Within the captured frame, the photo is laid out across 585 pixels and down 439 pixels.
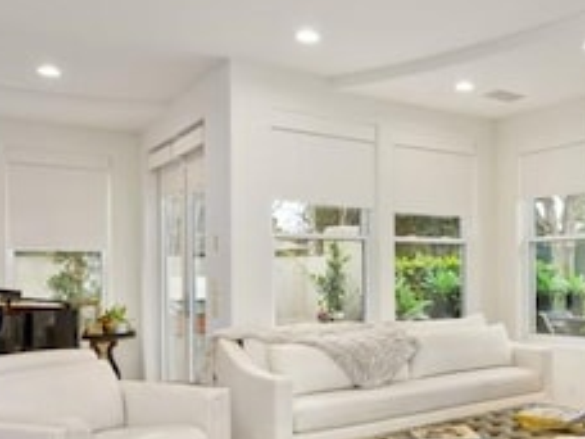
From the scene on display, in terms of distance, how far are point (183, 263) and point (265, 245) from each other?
5.72 ft

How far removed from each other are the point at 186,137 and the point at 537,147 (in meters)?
3.13

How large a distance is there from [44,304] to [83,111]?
2.19 meters

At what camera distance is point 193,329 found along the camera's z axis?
6.40 metres

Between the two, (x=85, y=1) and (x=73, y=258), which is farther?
(x=73, y=258)

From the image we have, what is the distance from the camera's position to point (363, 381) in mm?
4530

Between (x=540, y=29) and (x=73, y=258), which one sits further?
(x=73, y=258)

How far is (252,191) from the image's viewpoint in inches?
204

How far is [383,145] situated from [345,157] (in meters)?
0.42

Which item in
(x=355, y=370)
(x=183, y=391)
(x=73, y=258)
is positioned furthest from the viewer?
(x=73, y=258)

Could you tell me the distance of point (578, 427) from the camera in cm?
320

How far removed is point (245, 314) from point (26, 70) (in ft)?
8.06

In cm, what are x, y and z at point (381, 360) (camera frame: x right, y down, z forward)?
(64, 98, 462)

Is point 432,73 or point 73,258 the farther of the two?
point 73,258

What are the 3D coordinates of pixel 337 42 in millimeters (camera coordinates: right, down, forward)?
(353, -1192, 4692)

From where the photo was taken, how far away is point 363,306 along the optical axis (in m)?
5.74

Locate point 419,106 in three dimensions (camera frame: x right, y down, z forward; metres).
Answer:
(1.18, -1.01, 6.04)

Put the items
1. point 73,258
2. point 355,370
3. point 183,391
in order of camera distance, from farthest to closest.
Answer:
point 73,258 → point 355,370 → point 183,391

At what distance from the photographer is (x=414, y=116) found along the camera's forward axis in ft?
19.9

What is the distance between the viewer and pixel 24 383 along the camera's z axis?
3573 millimetres

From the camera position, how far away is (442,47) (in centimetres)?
469

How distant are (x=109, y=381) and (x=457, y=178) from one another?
12.0 feet

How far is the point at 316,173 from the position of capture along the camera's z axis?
5532 millimetres
